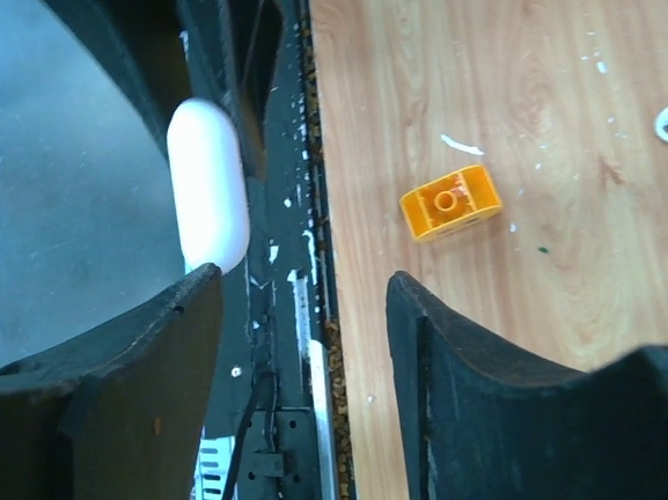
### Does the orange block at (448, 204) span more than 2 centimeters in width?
Yes.

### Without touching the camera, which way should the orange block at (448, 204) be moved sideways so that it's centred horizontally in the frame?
Left.

